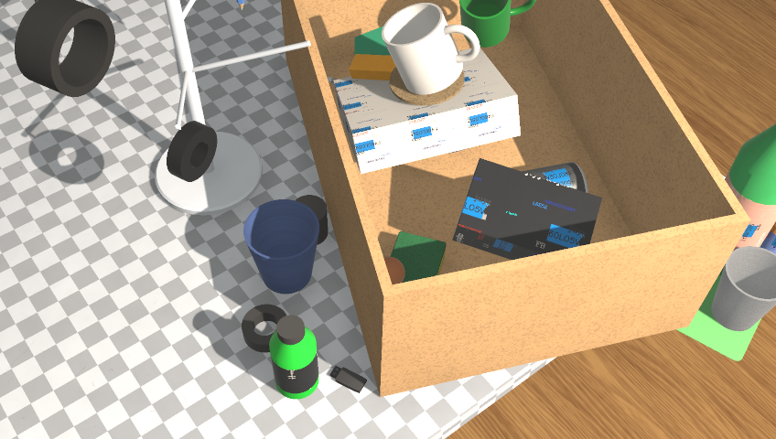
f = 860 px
The camera is separated from the box near (523,213) by 104.9 cm.
The camera is separated from the bottle near (294,358) by 94.1 cm.
The camera is separated from the cup near (751,279) by 108.3 cm.
The camera is separated from the mug near (429,53) by 105.0 cm.
The camera is separated from pixel (633,26) by 281.9 cm.
The camera is separated from pixel (394,367) by 96.4 cm.
